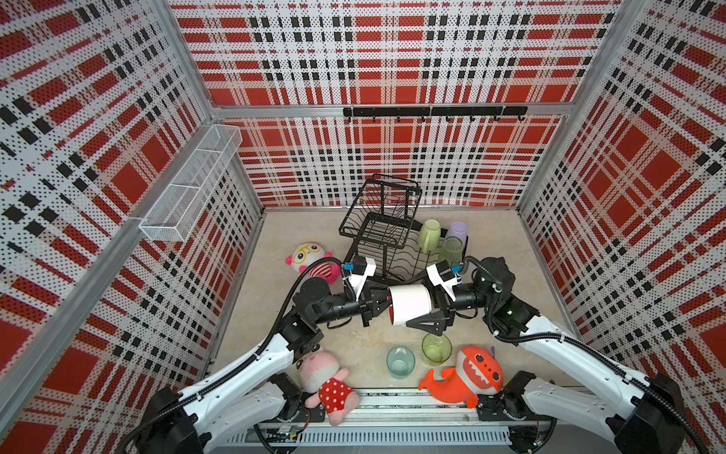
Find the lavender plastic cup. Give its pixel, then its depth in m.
(458, 228), 0.962 m
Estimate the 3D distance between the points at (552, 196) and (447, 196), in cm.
41.0
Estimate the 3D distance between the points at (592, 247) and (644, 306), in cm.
22.0
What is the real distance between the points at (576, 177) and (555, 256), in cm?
30.2
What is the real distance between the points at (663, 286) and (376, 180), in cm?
83.3
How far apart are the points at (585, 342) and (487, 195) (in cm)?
65.3
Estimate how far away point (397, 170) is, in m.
1.143
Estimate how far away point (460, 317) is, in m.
0.662
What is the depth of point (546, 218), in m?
1.102
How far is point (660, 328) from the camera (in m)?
0.657
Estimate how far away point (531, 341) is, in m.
0.504
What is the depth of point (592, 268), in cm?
86.6
